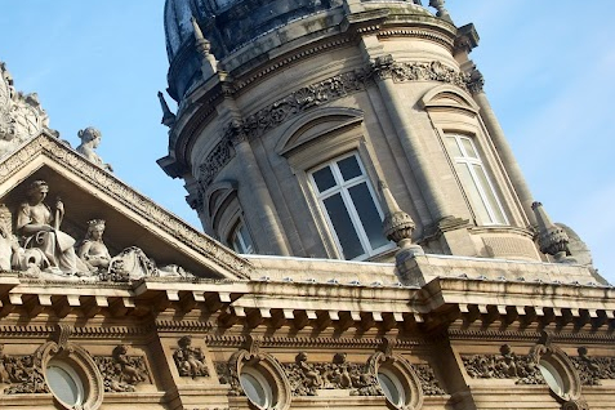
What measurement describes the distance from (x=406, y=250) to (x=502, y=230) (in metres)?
6.56

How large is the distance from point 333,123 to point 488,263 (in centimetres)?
601

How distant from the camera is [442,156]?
40037 mm

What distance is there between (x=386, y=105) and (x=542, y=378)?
821 cm

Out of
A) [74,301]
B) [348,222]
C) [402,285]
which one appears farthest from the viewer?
[348,222]

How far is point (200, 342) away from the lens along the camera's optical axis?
28.6 meters

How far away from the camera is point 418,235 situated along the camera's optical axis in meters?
38.9

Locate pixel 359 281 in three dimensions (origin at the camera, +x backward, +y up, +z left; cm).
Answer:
(-3250, -142, -95)

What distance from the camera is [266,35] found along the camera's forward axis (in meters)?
41.0

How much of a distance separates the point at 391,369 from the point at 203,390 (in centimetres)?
535

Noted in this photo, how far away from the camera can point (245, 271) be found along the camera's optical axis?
2929 cm

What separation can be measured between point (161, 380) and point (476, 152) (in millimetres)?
15811

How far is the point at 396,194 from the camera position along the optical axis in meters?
39.4

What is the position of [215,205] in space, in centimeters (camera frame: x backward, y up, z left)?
(-4238, -2, 222)

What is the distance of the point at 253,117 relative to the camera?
40.8m

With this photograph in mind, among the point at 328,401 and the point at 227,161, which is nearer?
the point at 328,401

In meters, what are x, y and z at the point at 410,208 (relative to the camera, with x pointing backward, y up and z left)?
(-39.27, -0.07, -2.30)

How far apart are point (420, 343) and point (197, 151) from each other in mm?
11473

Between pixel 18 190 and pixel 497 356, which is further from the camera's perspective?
pixel 497 356

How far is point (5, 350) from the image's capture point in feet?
84.3

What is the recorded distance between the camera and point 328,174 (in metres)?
40.4

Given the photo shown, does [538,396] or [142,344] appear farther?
[538,396]

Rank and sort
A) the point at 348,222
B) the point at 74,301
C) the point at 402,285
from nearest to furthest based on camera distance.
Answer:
the point at 74,301 → the point at 402,285 → the point at 348,222
